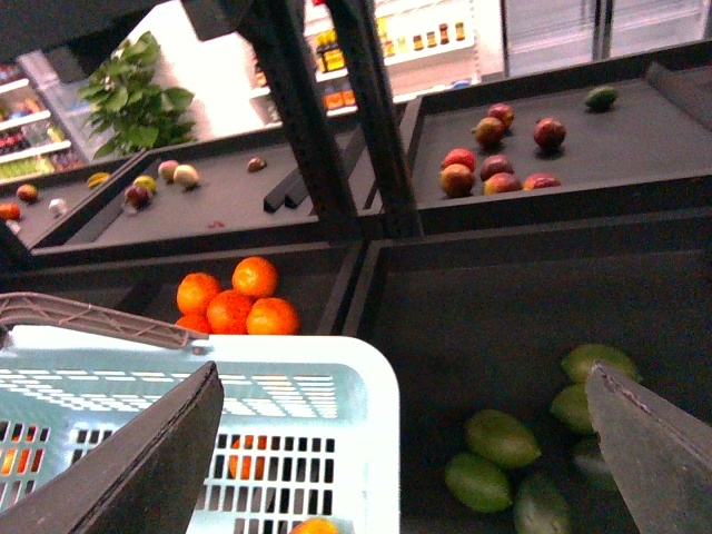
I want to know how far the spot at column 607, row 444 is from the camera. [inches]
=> 3.7 inches
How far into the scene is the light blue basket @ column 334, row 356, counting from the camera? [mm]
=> 279 millimeters
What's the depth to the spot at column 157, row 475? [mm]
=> 74 millimeters
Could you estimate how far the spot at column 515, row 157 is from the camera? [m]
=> 1.135 meters
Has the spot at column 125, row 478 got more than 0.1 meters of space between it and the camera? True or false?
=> false
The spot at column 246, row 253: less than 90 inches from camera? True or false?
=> true
